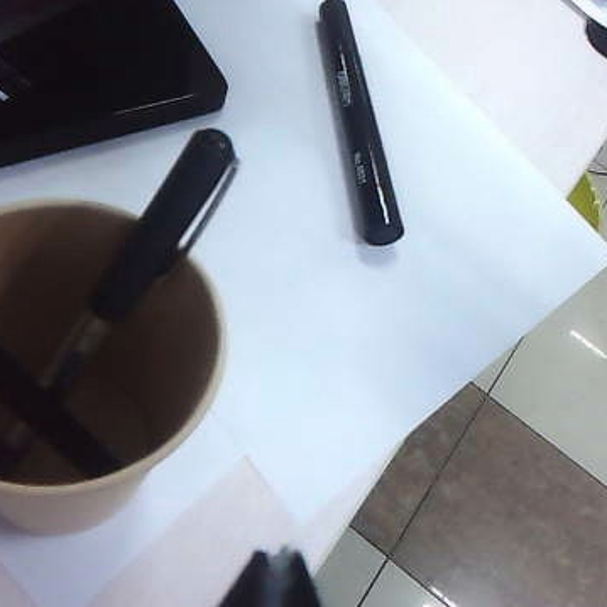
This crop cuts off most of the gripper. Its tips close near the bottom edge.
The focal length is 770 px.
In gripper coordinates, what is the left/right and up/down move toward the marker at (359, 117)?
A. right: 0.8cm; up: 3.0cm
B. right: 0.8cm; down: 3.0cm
B
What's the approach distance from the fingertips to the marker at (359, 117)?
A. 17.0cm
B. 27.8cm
B
